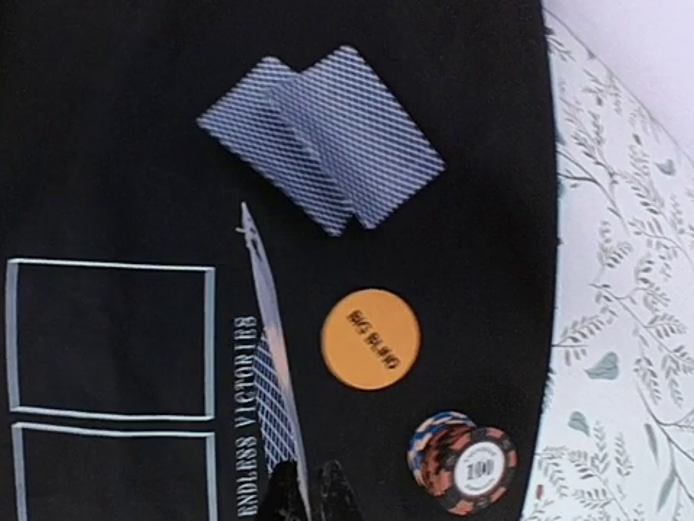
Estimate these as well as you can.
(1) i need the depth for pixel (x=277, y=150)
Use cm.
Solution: approx. 22.9 cm
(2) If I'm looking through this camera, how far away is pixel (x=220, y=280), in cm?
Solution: approx. 22.1 cm
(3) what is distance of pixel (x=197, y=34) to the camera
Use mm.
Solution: approx. 229 mm
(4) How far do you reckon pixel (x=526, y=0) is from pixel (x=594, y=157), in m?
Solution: approx. 0.122 m
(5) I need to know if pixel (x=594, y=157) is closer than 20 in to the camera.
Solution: yes
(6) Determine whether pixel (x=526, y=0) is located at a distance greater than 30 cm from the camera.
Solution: no
